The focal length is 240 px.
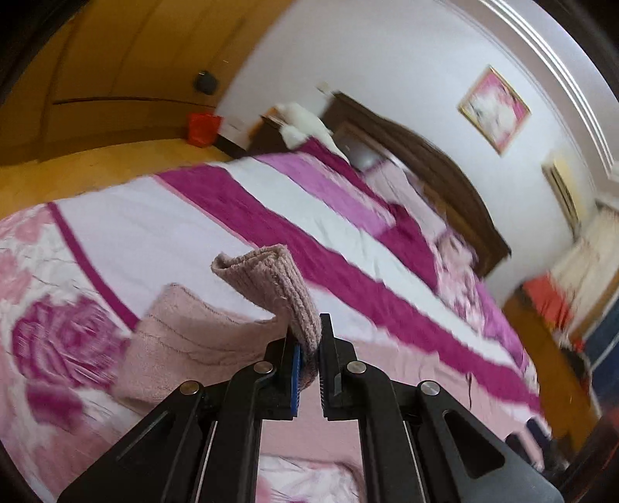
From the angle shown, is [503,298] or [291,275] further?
[503,298]

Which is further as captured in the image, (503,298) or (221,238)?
(503,298)

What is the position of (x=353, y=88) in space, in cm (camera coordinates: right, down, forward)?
(35.3, -135.7, 151.4)

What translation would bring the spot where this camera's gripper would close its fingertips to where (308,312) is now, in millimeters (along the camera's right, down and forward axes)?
(0, -13, -35)

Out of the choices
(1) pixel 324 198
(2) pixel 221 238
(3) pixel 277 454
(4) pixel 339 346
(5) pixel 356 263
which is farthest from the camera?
(1) pixel 324 198

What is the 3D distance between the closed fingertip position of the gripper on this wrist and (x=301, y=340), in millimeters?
37

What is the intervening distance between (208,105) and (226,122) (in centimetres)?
25.8

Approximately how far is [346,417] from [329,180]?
1110 millimetres

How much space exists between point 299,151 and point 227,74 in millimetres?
1107

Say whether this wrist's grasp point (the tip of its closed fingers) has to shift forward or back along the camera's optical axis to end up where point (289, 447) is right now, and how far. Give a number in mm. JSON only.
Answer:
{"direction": "forward", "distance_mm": 21}

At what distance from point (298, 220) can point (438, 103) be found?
70.48 inches

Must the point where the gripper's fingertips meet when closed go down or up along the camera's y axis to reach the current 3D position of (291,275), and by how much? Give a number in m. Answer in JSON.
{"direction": "up", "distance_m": 0.028}

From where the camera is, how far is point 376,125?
5.155ft

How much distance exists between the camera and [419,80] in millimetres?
1350

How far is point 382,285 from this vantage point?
52.6 cm

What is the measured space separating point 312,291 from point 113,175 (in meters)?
1.27

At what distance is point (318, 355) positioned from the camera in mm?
92

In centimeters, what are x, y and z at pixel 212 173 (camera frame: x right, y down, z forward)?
(-20.6, -18.4, 45.5)

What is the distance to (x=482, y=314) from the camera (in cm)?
74.7

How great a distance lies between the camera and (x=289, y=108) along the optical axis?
1499 mm

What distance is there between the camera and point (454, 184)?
1.60 meters

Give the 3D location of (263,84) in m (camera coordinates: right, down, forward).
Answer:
(-0.397, -1.518, 1.630)

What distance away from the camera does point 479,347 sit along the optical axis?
1.985 ft

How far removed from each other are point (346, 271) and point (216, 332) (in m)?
0.33

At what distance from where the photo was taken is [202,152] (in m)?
1.68

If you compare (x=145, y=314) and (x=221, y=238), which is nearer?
(x=145, y=314)

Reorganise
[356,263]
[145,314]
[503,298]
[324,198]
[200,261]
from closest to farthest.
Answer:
1. [145,314]
2. [200,261]
3. [356,263]
4. [324,198]
5. [503,298]
